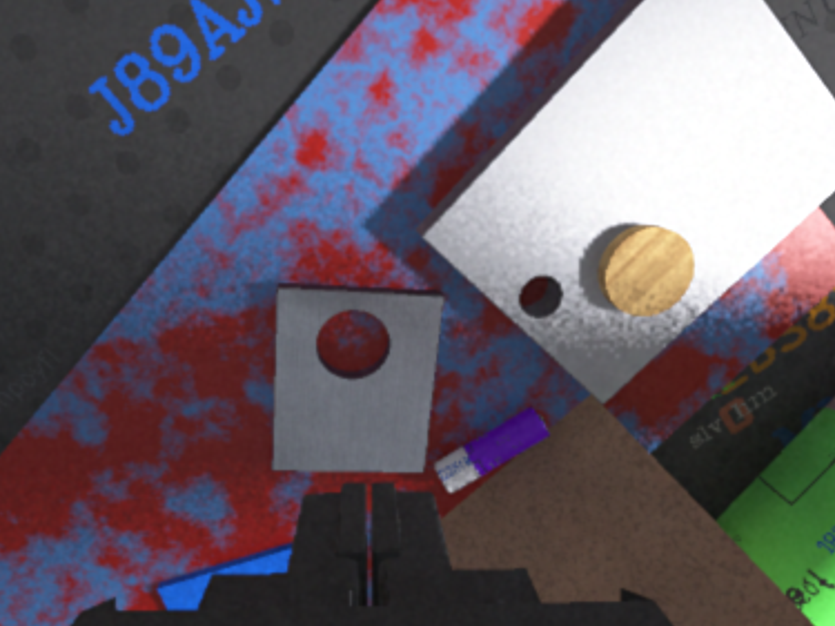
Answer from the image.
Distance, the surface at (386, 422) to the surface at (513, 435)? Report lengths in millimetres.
55 mm
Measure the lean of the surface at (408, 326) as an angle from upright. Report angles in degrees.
90 deg
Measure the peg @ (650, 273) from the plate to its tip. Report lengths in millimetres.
6 mm
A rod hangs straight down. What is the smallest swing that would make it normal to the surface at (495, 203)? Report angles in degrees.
0 deg
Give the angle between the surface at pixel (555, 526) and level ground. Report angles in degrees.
61 deg
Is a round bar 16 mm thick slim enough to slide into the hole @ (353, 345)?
Yes
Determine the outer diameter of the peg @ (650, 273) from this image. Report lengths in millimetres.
35 mm
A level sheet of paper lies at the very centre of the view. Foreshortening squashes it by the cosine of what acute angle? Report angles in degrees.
21 deg
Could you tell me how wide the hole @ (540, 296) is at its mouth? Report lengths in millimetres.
18 mm
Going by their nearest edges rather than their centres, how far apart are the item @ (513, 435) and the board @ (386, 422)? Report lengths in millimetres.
5 mm
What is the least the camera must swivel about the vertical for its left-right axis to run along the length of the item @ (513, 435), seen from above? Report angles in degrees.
31 deg
